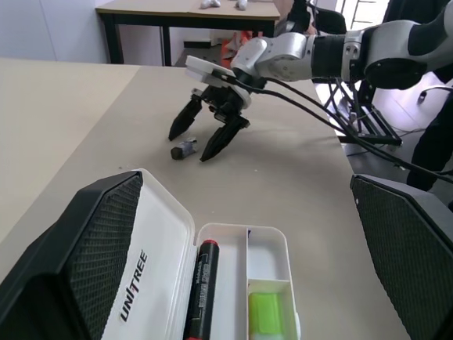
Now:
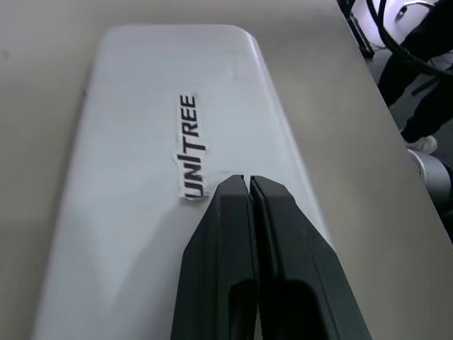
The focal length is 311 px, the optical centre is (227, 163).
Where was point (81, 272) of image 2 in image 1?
out of view
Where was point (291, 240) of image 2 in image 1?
on the gripper
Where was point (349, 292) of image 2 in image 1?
on the gripper
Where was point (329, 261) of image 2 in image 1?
on the gripper
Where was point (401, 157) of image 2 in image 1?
hidden
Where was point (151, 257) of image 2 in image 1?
out of view
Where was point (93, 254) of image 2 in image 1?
out of view
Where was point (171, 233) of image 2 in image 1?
out of view
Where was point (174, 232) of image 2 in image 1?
out of view
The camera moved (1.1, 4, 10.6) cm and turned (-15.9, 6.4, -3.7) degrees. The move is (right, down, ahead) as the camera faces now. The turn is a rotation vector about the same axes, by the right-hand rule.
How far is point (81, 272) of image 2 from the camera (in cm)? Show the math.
In image 1: out of view, so can't triangulate
Estimated depth ~ 8.6 cm
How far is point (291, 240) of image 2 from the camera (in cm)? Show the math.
In image 1: it moves with the camera, so can't triangulate
Estimated depth ~ 6.6 cm
